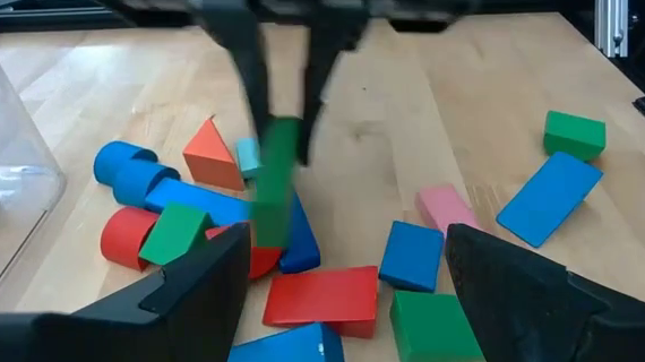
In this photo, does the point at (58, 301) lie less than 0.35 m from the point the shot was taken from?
yes
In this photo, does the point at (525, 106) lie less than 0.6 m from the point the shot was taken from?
yes
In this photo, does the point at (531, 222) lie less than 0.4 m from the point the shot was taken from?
yes
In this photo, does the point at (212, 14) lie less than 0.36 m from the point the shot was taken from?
yes
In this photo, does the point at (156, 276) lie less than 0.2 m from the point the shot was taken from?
yes
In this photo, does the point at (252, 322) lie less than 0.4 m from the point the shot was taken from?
yes
